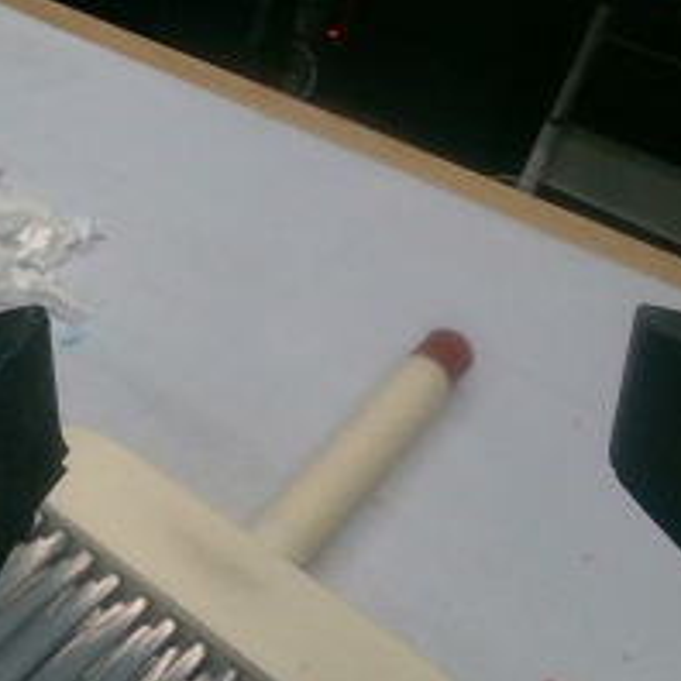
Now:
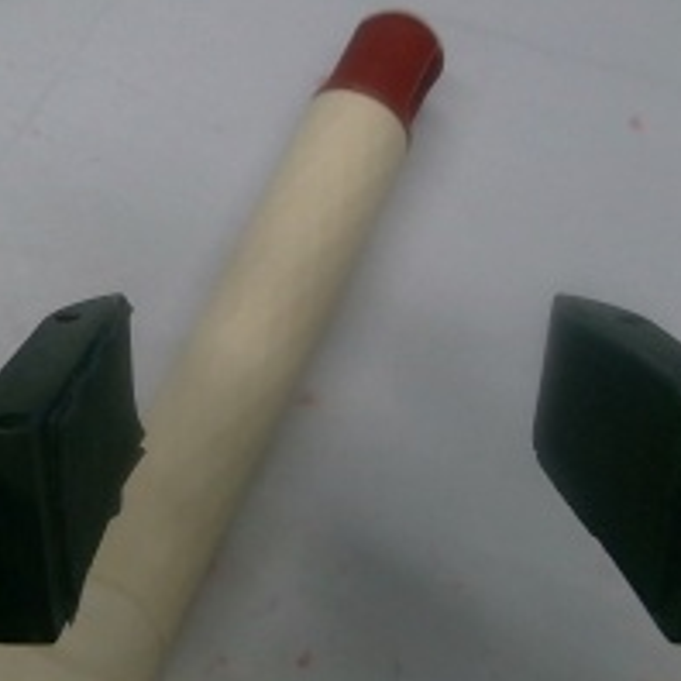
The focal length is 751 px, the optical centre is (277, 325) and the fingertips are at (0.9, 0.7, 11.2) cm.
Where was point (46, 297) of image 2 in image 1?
[240, 419]
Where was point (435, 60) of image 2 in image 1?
[469, 359]
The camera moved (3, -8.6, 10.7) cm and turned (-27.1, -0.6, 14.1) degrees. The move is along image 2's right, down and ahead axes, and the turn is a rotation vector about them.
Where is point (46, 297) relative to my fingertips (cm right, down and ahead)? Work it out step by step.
Same point in image 1: (240, 419)
Lens distortion: small
With the camera's turn undone = (240, 419) rotated by (27.1, 0.6, -14.1) degrees = (226, 62)
Disparity in y = 62 - 297 = -235 px
Pixels from centre = 62 - 325 = -263 px
Depth = (focal length * move down - pixels from centre * move ahead) / disparity = (751 * (-8.6) - (-263) * 10.7) / (-235) = (-6458.6 - (-2814.1)) / (-235) = -3644.5 / (-235) = 15.5 cm
Right of the camera = (x - centre x) * depth / focal length = (46 - 277) * 15.5 / 751 = -4.8 cm
Down from the camera = (y - centre y) * depth / focal length = (297 - 325) * 15.5 / 751 = -0.6 cm
From the fingertips = (right, down, depth) - fingertips = (-4.8, -0.6, 15.5) - (0.9, 0.7, 11.2) = (-5.7, -1.3, 4.3) cm
Is that point where the fingertips would close? no
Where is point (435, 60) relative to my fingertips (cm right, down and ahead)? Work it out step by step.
Same point in image 1: (469, 359)
Lens distortion: small
With the camera's turn undone = (469, 359) rotated by (27.1, 0.6, -14.1) degrees = (455, -72)
Disparity in y = -72 - 60 = -132 px
Pixels from centre = -72 - 325 = -397 px
Depth = (focal length * move down - pixels from centre * move ahead) / disparity = (751 * (-8.6) - (-397) * 10.7) / (-132) = (-6458.6 - (-4247.9)) / (-132) = -2210.7 / (-132) = 16.7 cm
Right of the camera = (x - centre x) * depth / focal length = (435 - 277) * 16.7 / 751 = 3.5 cm
Down from the camera = (y - centre y) * depth / focal length = (60 - 325) * 16.7 / 751 = -5.9 cm
From the fingertips = (right, down, depth) - fingertips = (3.5, -5.9, 16.7) - (0.9, 0.7, 11.2) = (2.6, -6.6, 5.5) cm
Is that point where the fingertips would close? no
